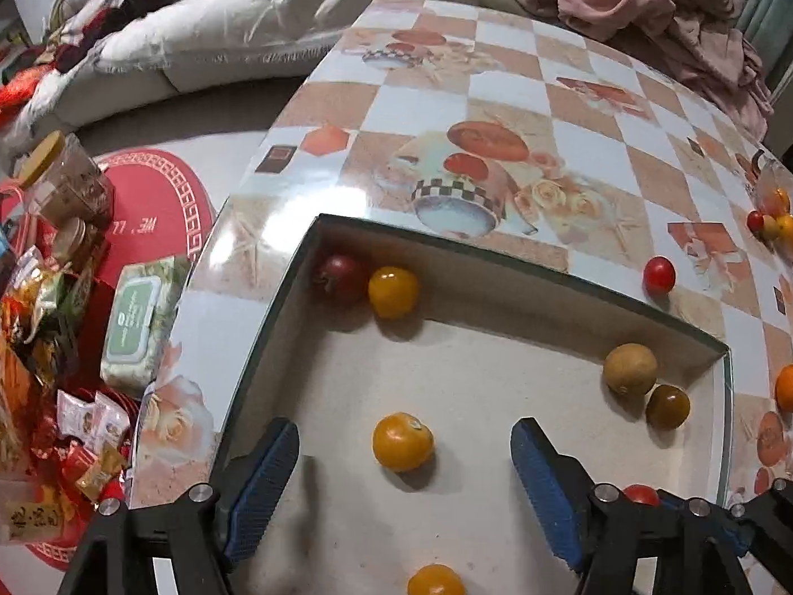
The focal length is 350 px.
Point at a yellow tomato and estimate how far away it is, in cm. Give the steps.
Position in the image: (403, 442)
Opposite edges: (376, 459), (426, 426)
Size in pixels = √((426 − 376)² + (459 − 426)²) = 60 px
Actual size ≈ 2.1 cm
Depth = focal length × actual size / size in pixels = 350 × 2.1 / 60 = 12.2 cm
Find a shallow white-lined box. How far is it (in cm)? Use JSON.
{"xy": [515, 298], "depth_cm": 14.4}
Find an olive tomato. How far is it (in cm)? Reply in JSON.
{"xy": [668, 406], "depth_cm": 12.4}
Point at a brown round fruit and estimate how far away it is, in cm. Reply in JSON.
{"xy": [630, 368], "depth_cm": 12.5}
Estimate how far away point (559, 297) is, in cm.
13.5
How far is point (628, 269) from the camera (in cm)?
16.8
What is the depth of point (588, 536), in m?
0.060
